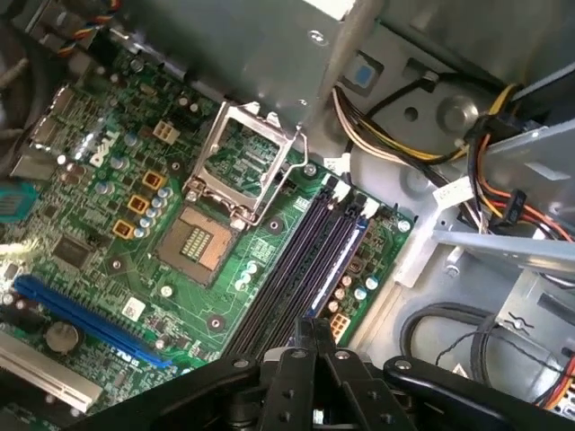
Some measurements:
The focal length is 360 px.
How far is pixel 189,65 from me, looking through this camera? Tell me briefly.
8.7 in from the camera.
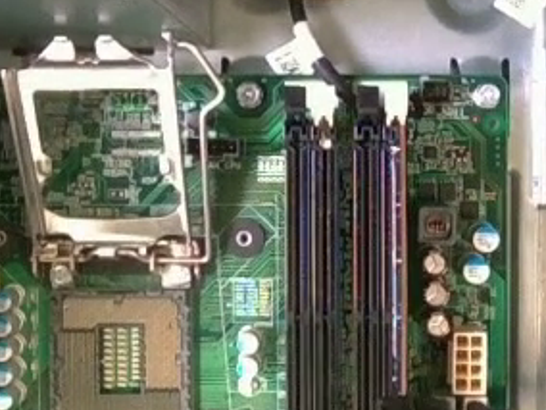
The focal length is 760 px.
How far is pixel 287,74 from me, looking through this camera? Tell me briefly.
9.3 in from the camera.
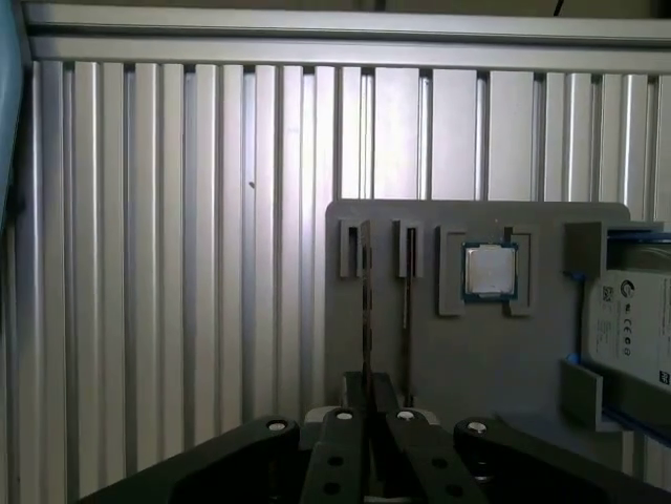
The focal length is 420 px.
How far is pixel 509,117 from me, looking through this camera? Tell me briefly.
11.0 in from the camera.
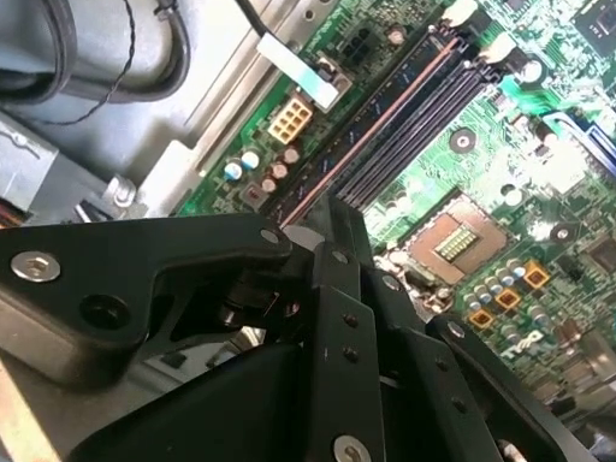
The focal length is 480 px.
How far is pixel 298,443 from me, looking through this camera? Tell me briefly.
2.5 in from the camera.
